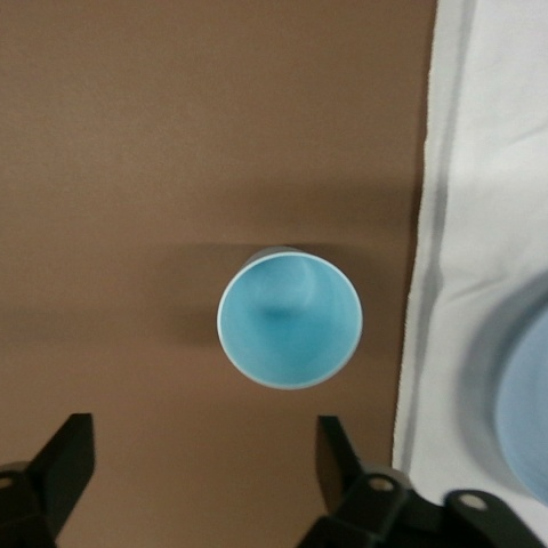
Gripper should approach the cup. Up or down in the image?
A: up
B: down
=> A
Tell me if the cup is on the right or left side of the gripper as shown in the photo.
A: left
B: right
=> B
